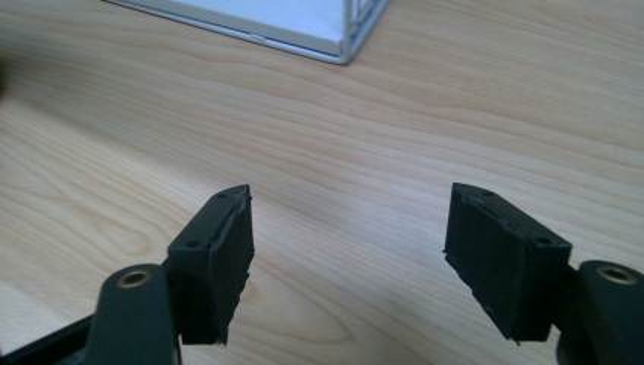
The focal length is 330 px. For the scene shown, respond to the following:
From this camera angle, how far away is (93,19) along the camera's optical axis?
8.93 inches

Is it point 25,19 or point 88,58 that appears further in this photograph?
point 25,19

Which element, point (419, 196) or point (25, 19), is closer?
point (419, 196)

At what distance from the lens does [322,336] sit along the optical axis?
4.74 inches

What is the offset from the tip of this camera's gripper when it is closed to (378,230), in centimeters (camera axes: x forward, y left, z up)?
(2.9, -1.6, -1.4)

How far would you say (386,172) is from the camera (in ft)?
0.513

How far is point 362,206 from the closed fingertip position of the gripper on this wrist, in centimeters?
3.7

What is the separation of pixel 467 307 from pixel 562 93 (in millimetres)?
135

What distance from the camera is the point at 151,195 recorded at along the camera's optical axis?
15.3cm

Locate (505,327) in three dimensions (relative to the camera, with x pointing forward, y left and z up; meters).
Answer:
(0.072, -0.040, -0.032)

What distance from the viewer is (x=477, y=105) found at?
0.177 meters

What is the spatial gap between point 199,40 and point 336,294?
0.587 ft

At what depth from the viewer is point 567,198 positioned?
0.482 feet

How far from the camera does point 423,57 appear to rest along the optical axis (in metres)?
0.197

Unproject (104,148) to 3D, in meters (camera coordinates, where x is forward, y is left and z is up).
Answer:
(0.168, 0.112, 0.017)

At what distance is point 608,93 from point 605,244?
9.4 centimetres

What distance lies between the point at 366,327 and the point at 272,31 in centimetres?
16.6

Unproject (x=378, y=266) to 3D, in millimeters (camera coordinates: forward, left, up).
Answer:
(133, -23, -34)

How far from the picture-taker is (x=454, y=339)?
119 millimetres

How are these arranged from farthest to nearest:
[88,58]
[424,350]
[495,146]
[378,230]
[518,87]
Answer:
1. [88,58]
2. [518,87]
3. [495,146]
4. [378,230]
5. [424,350]

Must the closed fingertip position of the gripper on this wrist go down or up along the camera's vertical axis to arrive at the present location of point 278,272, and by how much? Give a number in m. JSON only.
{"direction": "down", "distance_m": 0.030}

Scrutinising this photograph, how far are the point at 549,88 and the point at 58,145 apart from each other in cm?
26.5

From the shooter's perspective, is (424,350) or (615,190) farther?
(615,190)

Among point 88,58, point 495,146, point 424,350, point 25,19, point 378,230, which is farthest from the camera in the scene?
point 25,19

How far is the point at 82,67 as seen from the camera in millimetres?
201

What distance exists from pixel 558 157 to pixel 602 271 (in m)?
0.117

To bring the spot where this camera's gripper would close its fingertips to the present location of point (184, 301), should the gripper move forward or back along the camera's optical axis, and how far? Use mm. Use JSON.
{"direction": "back", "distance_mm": 47}
